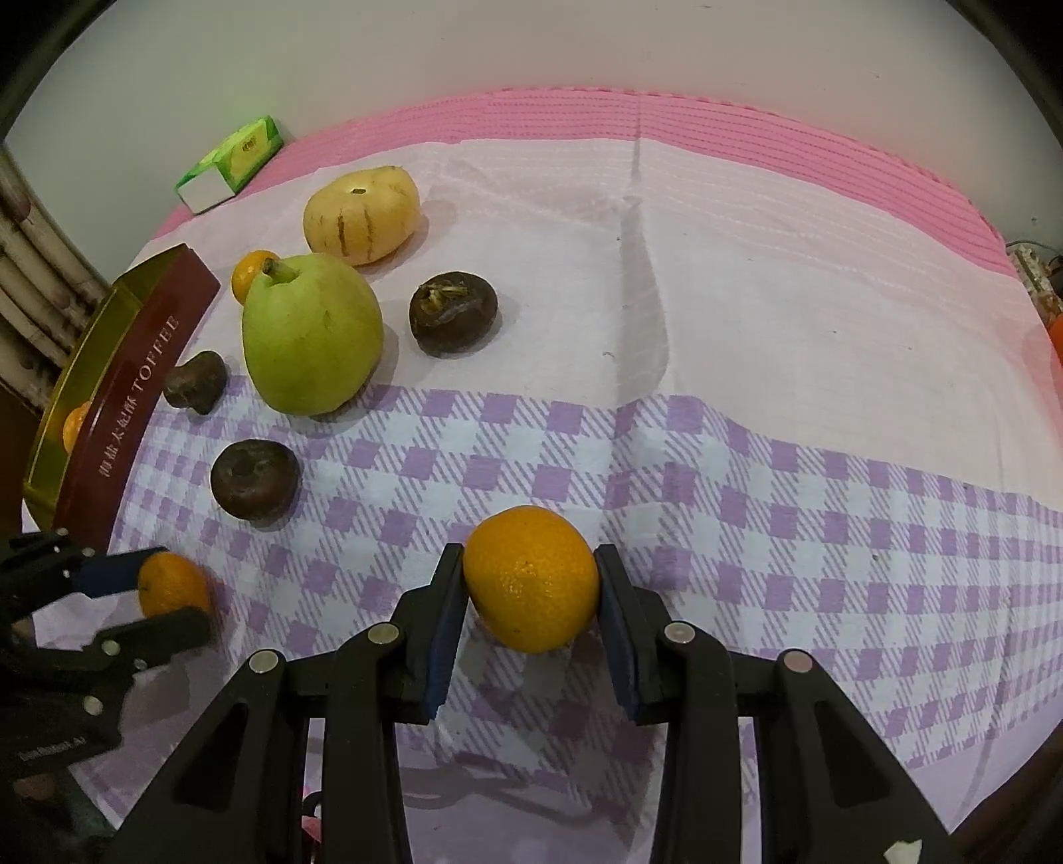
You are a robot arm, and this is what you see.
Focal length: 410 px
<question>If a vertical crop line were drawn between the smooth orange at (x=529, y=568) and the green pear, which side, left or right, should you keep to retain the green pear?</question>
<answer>left</answer>
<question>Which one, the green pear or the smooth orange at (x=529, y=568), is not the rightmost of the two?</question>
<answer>the green pear</answer>
